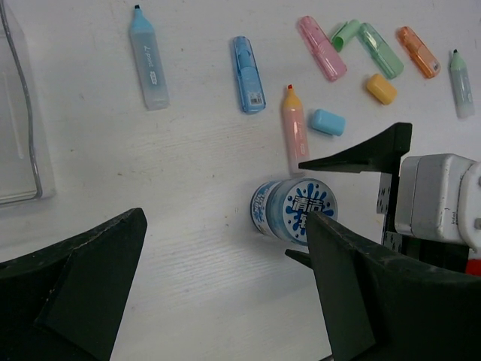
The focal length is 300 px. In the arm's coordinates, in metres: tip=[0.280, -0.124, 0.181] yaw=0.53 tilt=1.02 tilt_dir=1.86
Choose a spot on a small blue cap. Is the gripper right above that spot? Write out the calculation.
Small blue cap: pixel (325, 122)
Going straight down, the gripper lands at: (173, 213)
Offset right in the picture ≈ 0.171 m
Offset up in the picture ≈ 0.107 m
Picture right, in the arm's axes = (cos(yaw), sin(yaw)) = (cos(0.53), sin(0.53)) = (0.863, 0.506)
Picture up, in the arm's axes = (-sin(yaw), cos(yaw)) = (-0.506, 0.863)
Move = offset right × picture right + offset up × picture up = 0.171 × (0.863, 0.506) + 0.107 × (-0.506, 0.863) = (0.093, 0.179) m
Target = tip + move = (0.280, -0.124) + (0.093, 0.179) = (0.373, 0.055) m
Distance to move = √(0.093² + 0.179²) = 0.202 m
Lined up (within 0.02 m)? 0.202 ≥ 0.02, so no
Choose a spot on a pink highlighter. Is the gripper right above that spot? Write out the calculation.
Pink highlighter: pixel (329, 62)
Going straight down, the gripper lands at: (173, 213)
Offset right in the picture ≈ 0.181 m
Offset up in the picture ≈ 0.184 m
Picture right, in the arm's axes = (cos(yaw), sin(yaw)) = (cos(0.53), sin(0.53)) = (0.863, 0.506)
Picture up, in the arm's axes = (-sin(yaw), cos(yaw)) = (-0.506, 0.863)
Move = offset right × picture right + offset up × picture up = 0.181 × (0.863, 0.506) + 0.184 × (-0.506, 0.863) = (0.063, 0.250) m
Target = tip + move = (0.280, -0.124) + (0.063, 0.250) = (0.343, 0.126) m
Distance to move = √(0.063² + 0.250²) = 0.258 m
Lined up (within 0.02 m)? 0.258 ≥ 0.02, so no
